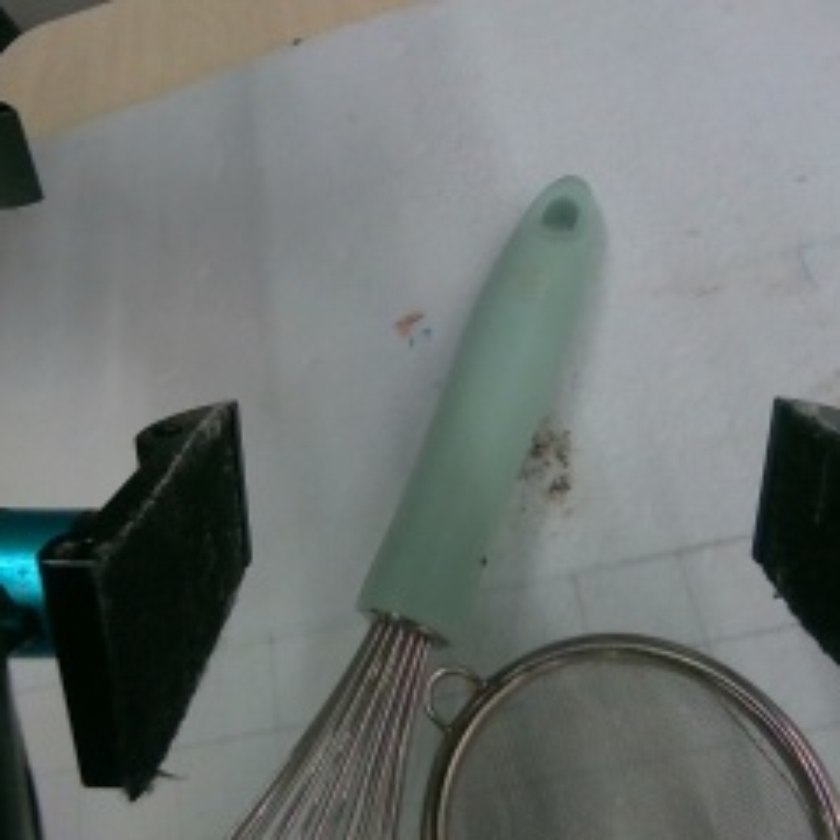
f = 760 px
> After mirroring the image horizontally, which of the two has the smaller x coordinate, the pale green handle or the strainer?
the strainer
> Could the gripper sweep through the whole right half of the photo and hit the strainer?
yes
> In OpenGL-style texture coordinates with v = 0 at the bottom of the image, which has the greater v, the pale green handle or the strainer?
the pale green handle
